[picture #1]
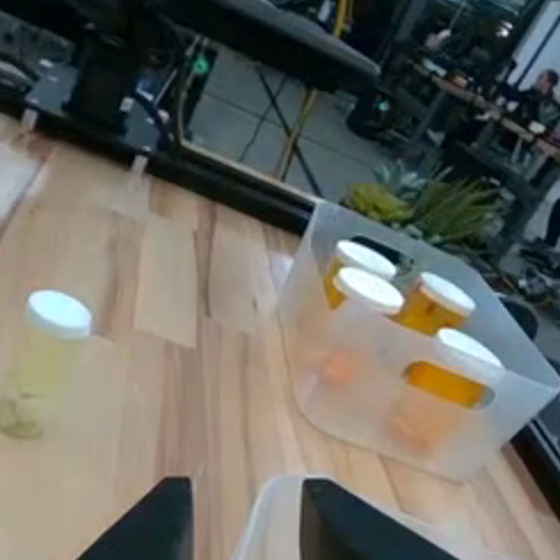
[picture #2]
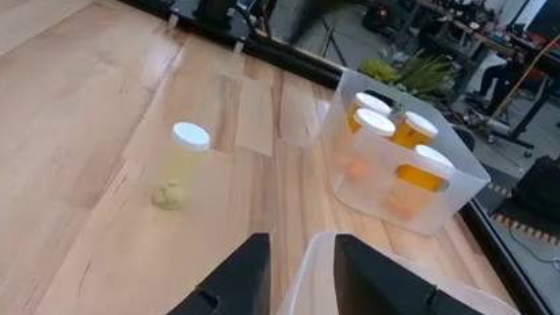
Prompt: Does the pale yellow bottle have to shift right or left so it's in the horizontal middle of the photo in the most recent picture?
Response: right

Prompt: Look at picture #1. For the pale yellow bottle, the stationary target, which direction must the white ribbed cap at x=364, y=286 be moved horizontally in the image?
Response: left

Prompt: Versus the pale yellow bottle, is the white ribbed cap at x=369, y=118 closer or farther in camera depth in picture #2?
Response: farther

